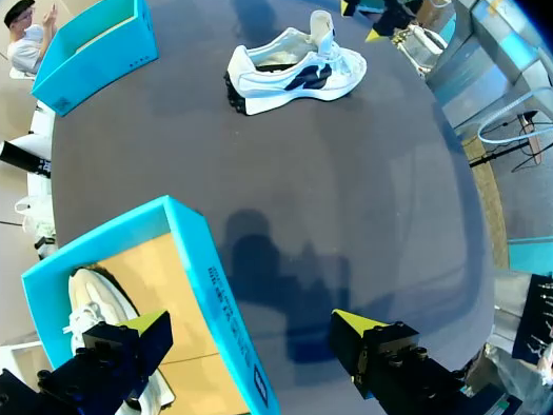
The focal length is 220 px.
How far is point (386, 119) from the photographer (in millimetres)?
401

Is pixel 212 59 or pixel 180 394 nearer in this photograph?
pixel 180 394

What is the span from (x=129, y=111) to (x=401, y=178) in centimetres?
55.6

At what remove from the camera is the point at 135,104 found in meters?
0.357

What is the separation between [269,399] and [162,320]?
10.45 inches

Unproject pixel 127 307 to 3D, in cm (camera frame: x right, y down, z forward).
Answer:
(-23.4, 15.5, 27.0)

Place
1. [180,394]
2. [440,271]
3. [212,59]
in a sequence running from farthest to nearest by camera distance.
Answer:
[212,59]
[440,271]
[180,394]

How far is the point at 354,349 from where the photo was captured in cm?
8.4

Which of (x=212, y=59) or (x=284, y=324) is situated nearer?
(x=284, y=324)

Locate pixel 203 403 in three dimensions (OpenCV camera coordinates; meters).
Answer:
(-0.121, 0.350, 0.267)

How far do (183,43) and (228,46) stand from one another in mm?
116

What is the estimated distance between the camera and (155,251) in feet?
1.016

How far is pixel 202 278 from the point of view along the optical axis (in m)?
0.203

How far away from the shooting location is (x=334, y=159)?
0.370 m

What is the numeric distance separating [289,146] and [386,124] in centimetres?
22.0

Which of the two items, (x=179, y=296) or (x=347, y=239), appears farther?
(x=347, y=239)

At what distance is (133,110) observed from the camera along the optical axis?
355 millimetres

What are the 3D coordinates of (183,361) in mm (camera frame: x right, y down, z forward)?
(-149, 255, 281)

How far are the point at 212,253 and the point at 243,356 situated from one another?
144mm

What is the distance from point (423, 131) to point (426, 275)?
31.3 centimetres

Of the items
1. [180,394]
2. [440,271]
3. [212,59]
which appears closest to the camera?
[180,394]

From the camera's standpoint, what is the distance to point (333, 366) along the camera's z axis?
0.307 m

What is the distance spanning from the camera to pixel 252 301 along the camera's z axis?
316mm
